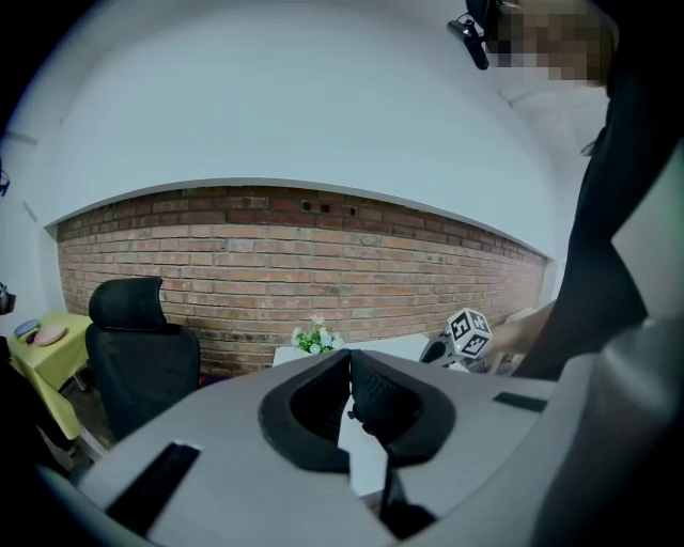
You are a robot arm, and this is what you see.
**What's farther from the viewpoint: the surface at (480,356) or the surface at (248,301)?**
the surface at (248,301)

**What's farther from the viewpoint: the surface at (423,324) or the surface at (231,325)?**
the surface at (423,324)

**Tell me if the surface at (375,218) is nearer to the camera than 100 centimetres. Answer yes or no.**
yes

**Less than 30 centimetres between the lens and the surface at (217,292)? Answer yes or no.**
no

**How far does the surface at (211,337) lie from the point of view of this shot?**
about 60.5 centimetres

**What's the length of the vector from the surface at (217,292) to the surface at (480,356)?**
about 91.7 centimetres

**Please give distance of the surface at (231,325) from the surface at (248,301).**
about 15.1 centimetres

